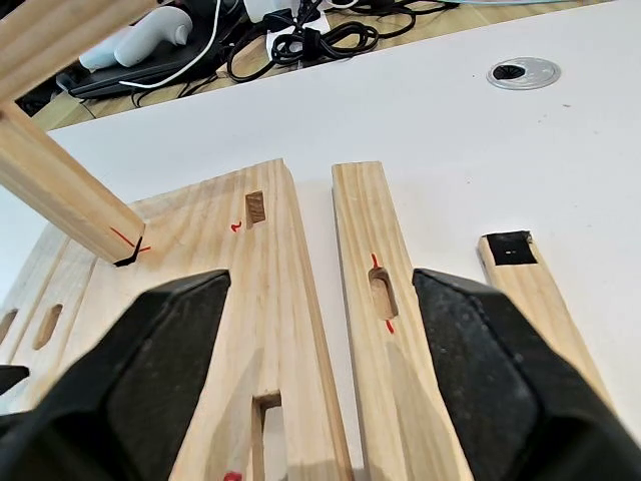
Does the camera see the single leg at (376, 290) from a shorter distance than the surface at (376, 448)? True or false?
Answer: false
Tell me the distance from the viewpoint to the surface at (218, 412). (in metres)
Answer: 0.129 m
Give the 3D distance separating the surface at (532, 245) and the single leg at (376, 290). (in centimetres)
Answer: 8.5 cm
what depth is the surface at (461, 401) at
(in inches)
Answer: 2.8 in
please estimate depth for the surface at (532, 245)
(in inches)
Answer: 6.3 in
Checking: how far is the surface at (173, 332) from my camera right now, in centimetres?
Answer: 6.8 cm
